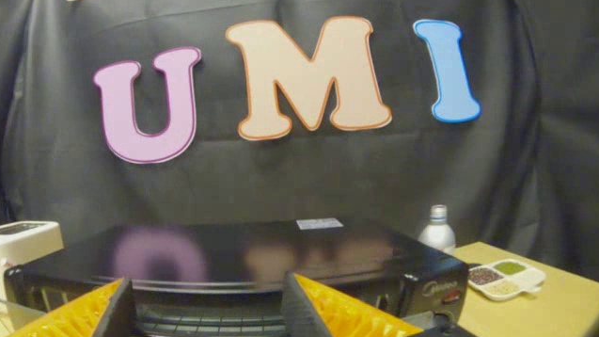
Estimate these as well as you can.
distance from camera to the spot at x=298, y=89 (inches)	26
camera-to-spot at x=404, y=211 distance (inches)	28
lens-to-spot at x=120, y=82 distance (inches)	26
distance between the spot at x=404, y=211 and the spot at x=120, y=82 (inches)	31
Euclidean distance the spot at x=206, y=70 to the spot at x=398, y=168 (inches)	20
the spot at x=398, y=168 z-depth (inches)	27
